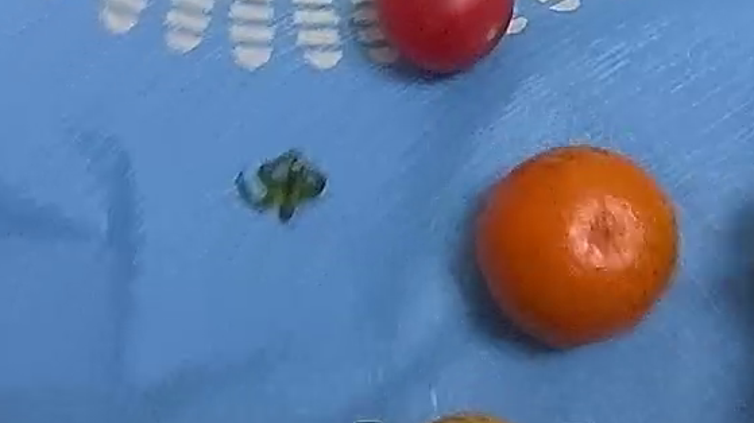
Which vertical rule-of-thirds line is the orange at x=576, y=244 nearer to: right or left?
right
Suppose the picture is spun 180°: on which side of the orange at x=576, y=244 does the red round fruit at x=444, y=6 land, left or right?
right
If you crop this photo a little at a time from the top edge, which of the orange at x=576, y=244 or the red round fruit at x=444, y=6 gets cut off first?
the red round fruit
